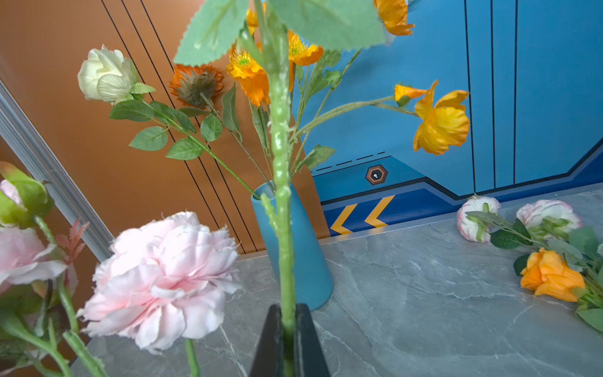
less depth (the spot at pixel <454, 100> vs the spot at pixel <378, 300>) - the spot at pixel <454, 100>
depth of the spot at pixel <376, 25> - 6.2 cm
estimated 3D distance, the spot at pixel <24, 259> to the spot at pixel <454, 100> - 31.6 cm
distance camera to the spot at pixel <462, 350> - 35.2 cm
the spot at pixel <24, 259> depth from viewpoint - 13.0 cm
